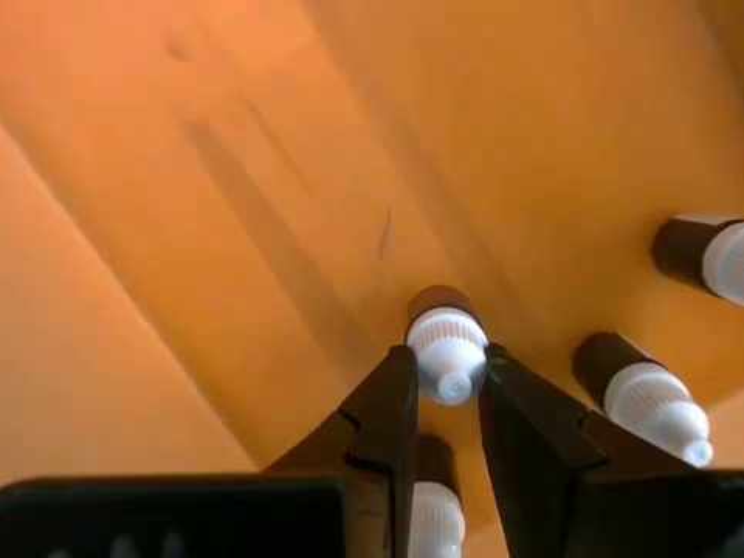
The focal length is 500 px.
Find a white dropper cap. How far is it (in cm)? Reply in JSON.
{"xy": [651, 408], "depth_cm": 10.7}
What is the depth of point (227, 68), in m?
0.13
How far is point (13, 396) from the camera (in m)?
0.15
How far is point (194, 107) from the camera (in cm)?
13.1
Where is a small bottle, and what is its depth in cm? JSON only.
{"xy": [741, 258], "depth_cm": 10.3}
